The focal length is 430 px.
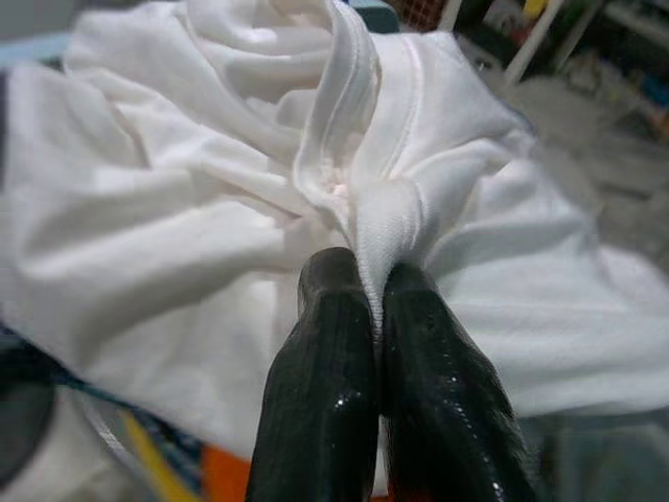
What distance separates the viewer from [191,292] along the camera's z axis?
0.115m

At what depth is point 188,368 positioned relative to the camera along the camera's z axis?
0.113 metres

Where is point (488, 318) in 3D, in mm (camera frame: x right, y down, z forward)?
(41, 18, 114)

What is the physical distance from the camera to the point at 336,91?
0.121m

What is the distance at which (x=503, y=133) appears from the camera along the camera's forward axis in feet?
0.488

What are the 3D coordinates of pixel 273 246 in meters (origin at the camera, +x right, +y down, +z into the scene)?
(-0.018, -0.001, 0.119)

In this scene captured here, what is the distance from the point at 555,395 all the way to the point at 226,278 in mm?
94

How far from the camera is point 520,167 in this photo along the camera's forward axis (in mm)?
140

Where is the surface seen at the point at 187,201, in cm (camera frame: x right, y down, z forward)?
(-4.5, -1.5, 12.8)

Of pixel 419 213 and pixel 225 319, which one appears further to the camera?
pixel 225 319

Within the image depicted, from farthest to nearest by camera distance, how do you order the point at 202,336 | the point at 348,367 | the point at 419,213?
the point at 202,336 → the point at 419,213 → the point at 348,367

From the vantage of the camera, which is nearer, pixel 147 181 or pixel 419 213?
pixel 419 213

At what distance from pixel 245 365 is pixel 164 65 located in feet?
0.348

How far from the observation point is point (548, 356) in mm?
112

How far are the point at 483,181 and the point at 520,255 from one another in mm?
25

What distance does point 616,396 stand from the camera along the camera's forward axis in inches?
4.47

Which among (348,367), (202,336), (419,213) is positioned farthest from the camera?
(202,336)

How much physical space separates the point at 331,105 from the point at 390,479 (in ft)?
0.311

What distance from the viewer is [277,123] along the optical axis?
5.32 inches

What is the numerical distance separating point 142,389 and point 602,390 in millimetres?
122

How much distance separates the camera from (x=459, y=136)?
13.5cm

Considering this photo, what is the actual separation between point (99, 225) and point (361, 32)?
9.2 cm

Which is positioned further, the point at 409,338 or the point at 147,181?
the point at 147,181
